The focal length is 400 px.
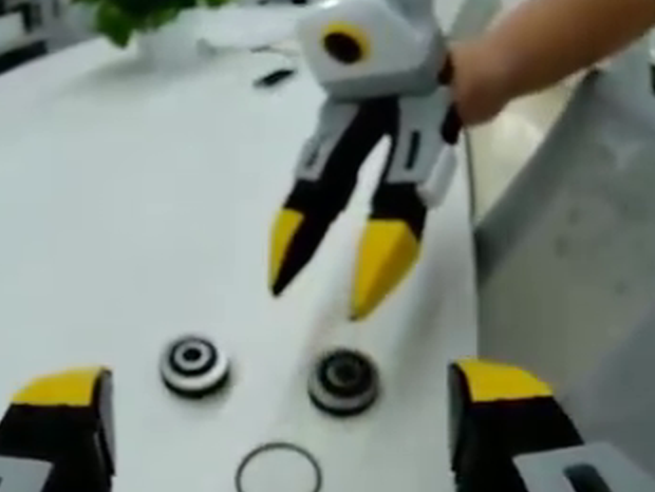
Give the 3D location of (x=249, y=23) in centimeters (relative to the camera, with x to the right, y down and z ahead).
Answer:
(-25.7, -76.8, 122.5)

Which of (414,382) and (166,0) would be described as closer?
(414,382)

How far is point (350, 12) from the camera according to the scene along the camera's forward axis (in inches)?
7.06

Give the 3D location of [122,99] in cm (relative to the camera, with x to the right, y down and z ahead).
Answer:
(-36.0, -25.2, 60.8)

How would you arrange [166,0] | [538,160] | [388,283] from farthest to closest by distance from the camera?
[166,0] → [538,160] → [388,283]

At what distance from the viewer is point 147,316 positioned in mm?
263

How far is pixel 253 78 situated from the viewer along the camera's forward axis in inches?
27.65

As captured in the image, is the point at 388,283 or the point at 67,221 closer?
the point at 388,283

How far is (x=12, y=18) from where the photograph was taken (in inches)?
63.94

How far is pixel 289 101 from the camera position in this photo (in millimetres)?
608

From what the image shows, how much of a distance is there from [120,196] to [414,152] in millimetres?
312

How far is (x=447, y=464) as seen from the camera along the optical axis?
199 millimetres

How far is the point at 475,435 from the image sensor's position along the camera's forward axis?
8.5cm

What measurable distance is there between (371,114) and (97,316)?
235 mm

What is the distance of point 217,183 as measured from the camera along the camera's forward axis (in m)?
0.407

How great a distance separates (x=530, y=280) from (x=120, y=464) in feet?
1.027

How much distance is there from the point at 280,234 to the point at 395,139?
83mm

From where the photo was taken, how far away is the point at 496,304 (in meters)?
0.327

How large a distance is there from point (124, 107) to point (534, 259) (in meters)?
0.625

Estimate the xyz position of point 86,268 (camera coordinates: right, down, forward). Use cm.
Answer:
(-19.7, 2.5, 29.0)

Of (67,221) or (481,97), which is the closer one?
(481,97)

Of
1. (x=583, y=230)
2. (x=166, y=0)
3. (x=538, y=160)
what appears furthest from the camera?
(x=166, y=0)

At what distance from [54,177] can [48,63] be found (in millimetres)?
803
